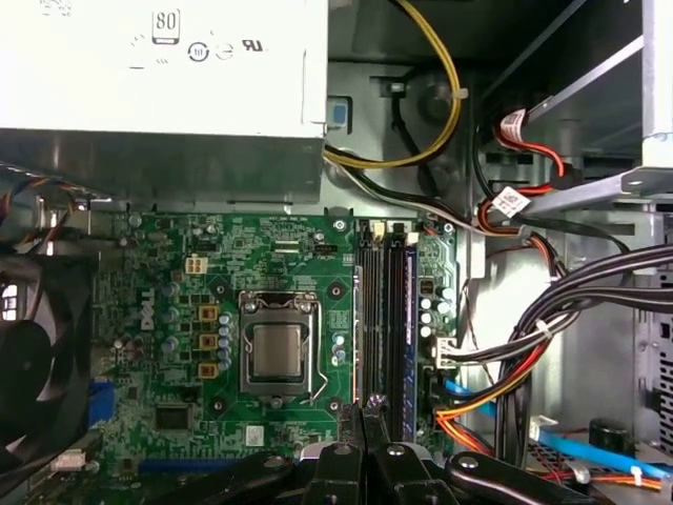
Question: So how far away from us is the spot at pixel 430,490 in this picture? Round it. Don't use digits.
Answer: eight centimetres

Question: depth of the spot at pixel 411,441 relative to the spot at pixel 398,469, how much more
Round it. Don't use digits.
Answer: seventeen centimetres

Question: For the spot at pixel 293,279 and the spot at pixel 32,405, which is farther from the camera?
Answer: the spot at pixel 293,279

Question: Looking at this photo, is the spot at pixel 512,379 farther from the camera than the spot at pixel 312,294? Answer yes or no.
Answer: no

